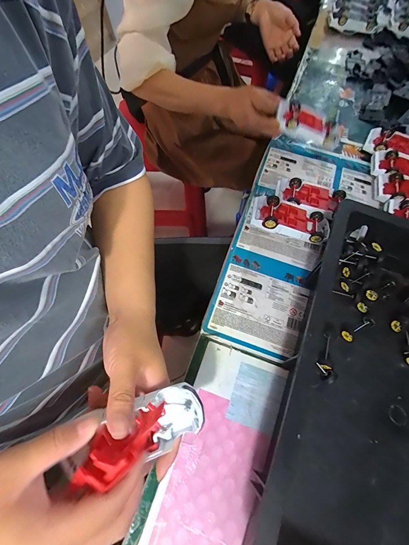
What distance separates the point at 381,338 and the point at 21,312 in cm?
42.5

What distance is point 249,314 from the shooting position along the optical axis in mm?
371

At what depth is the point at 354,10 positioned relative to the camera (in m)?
0.667

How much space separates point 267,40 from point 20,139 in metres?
0.729

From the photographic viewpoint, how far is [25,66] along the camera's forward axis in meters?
0.179

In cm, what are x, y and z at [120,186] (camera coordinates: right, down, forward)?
(-11.3, -11.5, 34.5)

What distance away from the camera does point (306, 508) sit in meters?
0.279

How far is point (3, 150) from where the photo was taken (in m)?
0.170

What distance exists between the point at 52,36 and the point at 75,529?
0.371 meters

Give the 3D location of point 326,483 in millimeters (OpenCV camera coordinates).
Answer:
(136, 236, 288)

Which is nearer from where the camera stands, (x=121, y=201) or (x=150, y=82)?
(x=121, y=201)

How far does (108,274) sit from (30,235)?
0.130 m

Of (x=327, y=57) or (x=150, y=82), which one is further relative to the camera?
(x=327, y=57)

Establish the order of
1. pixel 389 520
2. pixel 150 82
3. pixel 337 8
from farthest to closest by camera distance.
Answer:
pixel 337 8
pixel 150 82
pixel 389 520

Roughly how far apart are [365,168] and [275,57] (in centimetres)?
39.8

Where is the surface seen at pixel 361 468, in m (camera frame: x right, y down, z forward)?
(0.177, 0.222, 0.291)

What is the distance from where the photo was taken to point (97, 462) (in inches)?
7.85

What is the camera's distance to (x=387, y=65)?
0.588m

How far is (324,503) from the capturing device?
0.922 ft

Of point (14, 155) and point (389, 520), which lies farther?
point (389, 520)

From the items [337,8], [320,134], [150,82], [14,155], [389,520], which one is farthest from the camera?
[337,8]

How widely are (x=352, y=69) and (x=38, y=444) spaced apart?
2.953ft

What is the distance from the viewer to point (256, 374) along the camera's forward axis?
0.336 metres
